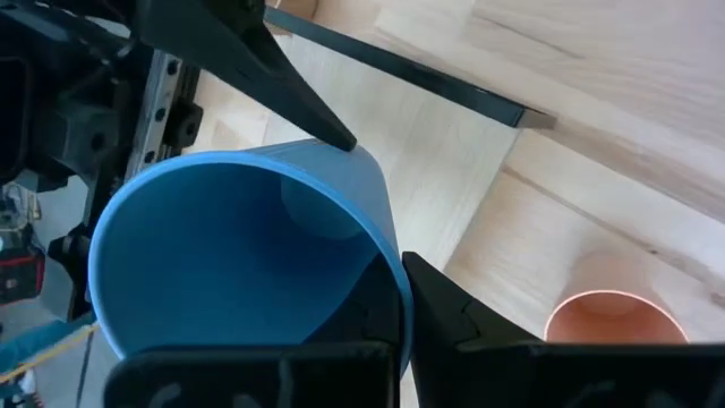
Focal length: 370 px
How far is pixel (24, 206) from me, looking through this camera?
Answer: About 324.9 cm
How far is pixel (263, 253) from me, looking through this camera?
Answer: About 15.7 cm
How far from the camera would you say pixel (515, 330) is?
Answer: About 6.3 cm
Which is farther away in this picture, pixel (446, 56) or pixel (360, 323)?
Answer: Pixel (446, 56)
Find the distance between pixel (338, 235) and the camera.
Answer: About 18.3 cm
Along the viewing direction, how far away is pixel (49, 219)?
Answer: About 307.9 cm
